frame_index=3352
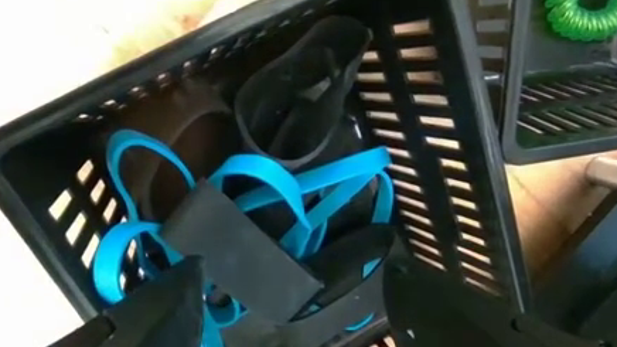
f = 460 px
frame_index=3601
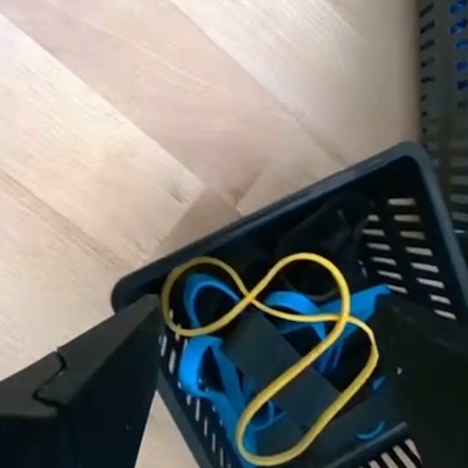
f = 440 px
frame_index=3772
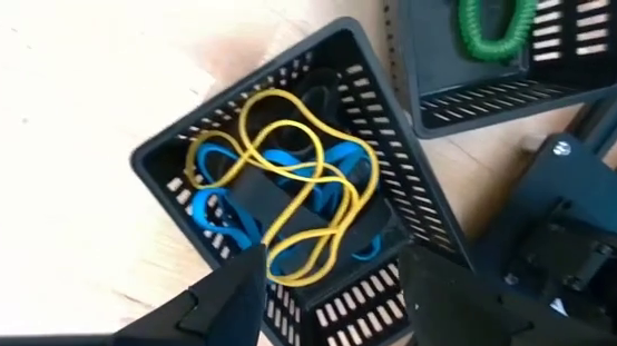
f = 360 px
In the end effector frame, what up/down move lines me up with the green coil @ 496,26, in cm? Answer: I'd say 7.7 centimeters up.
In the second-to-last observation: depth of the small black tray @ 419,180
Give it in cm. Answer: It's roughly 14.9 centimeters from the lens.
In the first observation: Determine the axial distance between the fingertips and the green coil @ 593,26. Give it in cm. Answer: 8.2 centimeters ahead.
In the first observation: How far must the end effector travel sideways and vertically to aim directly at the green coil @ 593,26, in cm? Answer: Slide 11.2 centimeters to the right and 5.6 centimeters up.
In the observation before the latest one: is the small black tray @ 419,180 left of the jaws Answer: no
